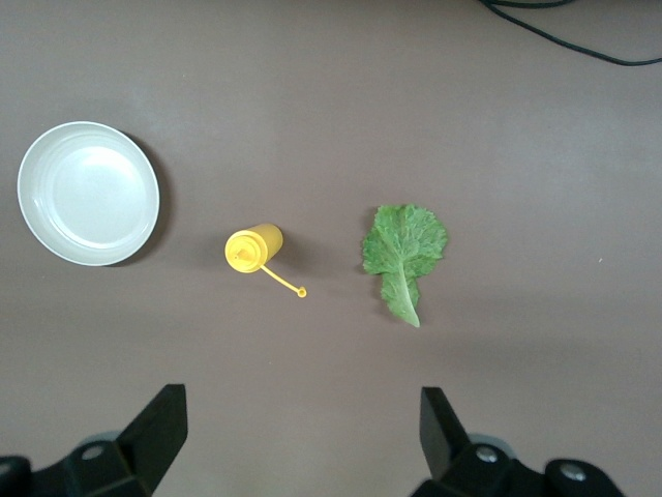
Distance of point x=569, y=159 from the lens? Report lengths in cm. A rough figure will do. 56 centimeters
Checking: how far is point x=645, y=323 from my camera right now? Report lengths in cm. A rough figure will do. 60 centimeters
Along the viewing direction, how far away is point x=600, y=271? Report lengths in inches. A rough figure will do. 23 inches
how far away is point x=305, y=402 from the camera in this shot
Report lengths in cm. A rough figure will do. 62 centimeters
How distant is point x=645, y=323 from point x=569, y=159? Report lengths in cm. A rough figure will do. 28 centimeters
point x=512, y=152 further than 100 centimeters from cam nope
